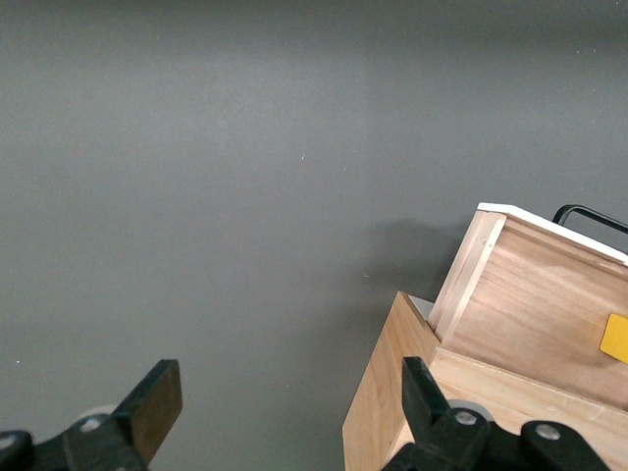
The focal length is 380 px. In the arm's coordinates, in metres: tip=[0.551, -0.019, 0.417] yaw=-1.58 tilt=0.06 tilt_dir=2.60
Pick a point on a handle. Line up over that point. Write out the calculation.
Handle: at (561, 215)
Spot straight below the gripper: (319, 241)
Offset right in the picture ≈ 0.280 m
Offset up in the picture ≈ 0.046 m
Picture right, in the arm's axes = (cos(yaw), sin(yaw)) = (cos(-1.58), sin(-1.58)) = (-0.009, -1.000)
Picture up, in the arm's axes = (-sin(yaw), cos(yaw)) = (1.000, -0.009)
Move = offset right * picture right + offset up * picture up = 0.280 * (-0.009, -1.000) + 0.046 * (1.000, -0.009) = (0.043, -0.280) m
Target = tip + move = (0.551, -0.019) + (0.043, -0.280) = (0.594, -0.299) m
Distance to move = sqrt(0.043^2 + (-0.280)^2) = 0.283 m
Already lined up (within 0.02 m)? 0.283 >= 0.02, so no
